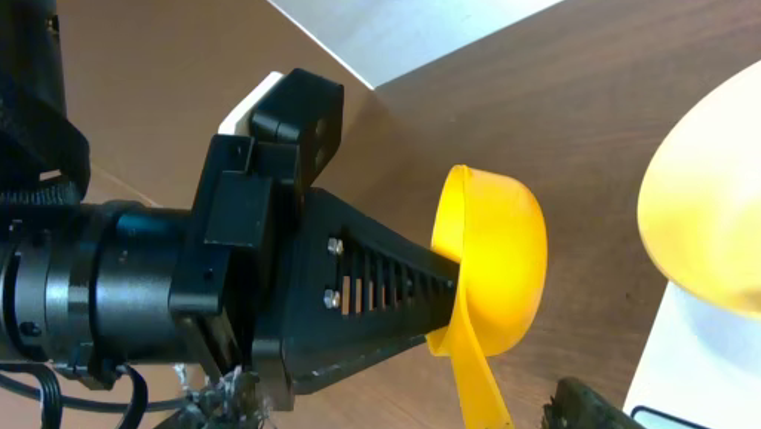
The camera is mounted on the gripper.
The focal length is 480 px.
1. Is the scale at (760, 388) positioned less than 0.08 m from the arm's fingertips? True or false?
False.
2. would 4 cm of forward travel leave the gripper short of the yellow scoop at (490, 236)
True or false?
True.
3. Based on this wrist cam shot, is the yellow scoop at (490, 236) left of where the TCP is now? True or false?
False.
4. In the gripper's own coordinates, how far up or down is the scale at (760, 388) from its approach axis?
Down by 0.064 m.
